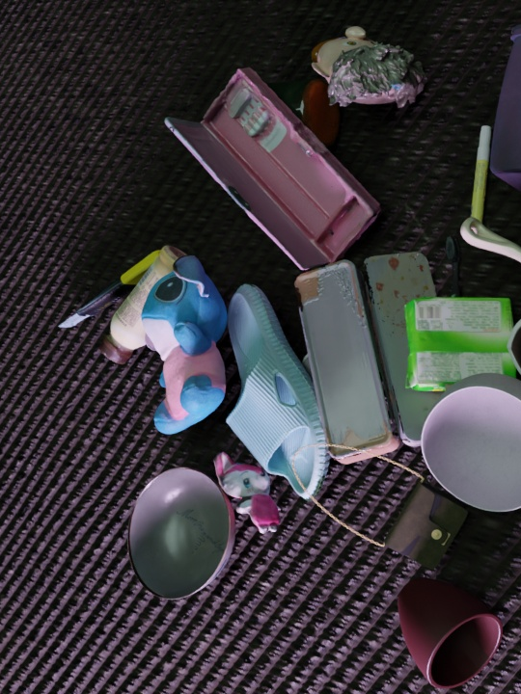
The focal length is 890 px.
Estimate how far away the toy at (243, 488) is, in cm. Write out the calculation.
Edge pixels: (224, 452), (274, 531)
Physical size ≈ 10.5 cm
Size in pixels = √((274 - 224)² + (531 - 452)²) = 93 px
Distance from the camera = focal length · physical size / size in pixels = 890 · 10.5 / 93 = 100.5 cm
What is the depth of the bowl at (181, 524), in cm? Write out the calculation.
Edge pixels: (179, 467), (179, 599)
Physical size ≈ 15.3 cm
Size in pixels = 599 - 467 = 132 px
Distance from the camera = focal length · physical size / size in pixels = 890 · 15.3 / 132 = 103.2 cm
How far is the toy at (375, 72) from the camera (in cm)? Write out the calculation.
Edge pixels: (312, 67), (422, 67)
Physical size ≈ 12.7 cm
Size in pixels = 422 - 312 = 110 px
Distance from the camera = focal length · physical size / size in pixels = 890 · 12.7 / 110 = 102.8 cm
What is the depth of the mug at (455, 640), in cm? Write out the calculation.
Edge pixels: (443, 581), (443, 688)
Physical size ≈ 10.4 cm
Size in pixels = 688 - 581 = 107 px
Distance from the camera = focal length · physical size / size in pixels = 890 · 10.4 / 107 = 86.5 cm
